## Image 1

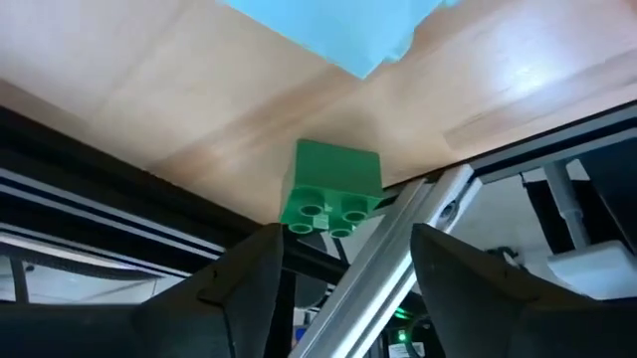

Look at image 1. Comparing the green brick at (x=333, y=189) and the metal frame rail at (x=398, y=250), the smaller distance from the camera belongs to the green brick.
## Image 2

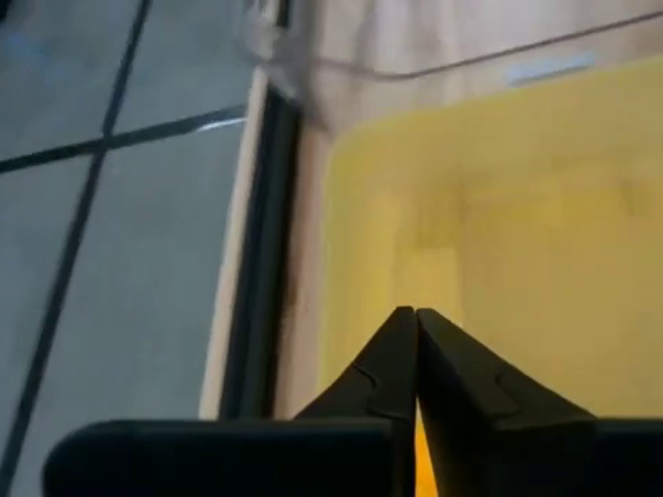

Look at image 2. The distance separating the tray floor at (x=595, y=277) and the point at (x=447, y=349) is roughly 14.2 cm.
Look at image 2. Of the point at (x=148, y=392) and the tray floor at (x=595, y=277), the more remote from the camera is the point at (x=148, y=392).
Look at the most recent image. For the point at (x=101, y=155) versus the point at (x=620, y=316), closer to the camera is the point at (x=620, y=316).
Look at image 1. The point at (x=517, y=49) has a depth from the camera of 8.3 cm.
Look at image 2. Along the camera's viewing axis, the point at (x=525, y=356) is 18.5 cm out.
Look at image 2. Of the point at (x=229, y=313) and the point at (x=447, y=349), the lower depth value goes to the point at (x=447, y=349).
